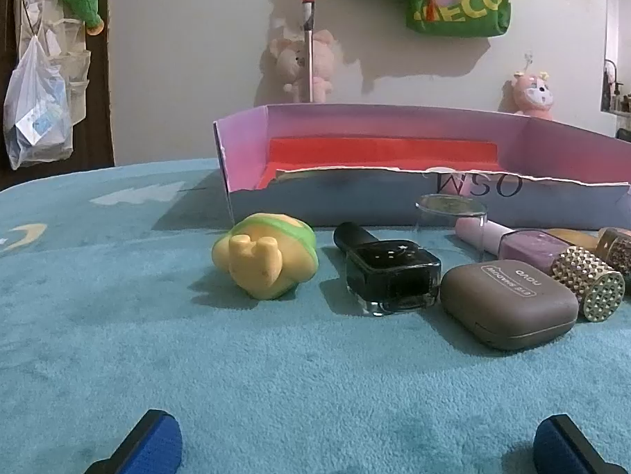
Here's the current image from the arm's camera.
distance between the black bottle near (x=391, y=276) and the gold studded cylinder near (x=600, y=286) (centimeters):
9.2
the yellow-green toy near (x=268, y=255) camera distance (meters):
0.168
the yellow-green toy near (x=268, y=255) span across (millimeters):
40
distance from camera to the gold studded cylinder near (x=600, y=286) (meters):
0.164
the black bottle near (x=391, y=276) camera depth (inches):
6.7
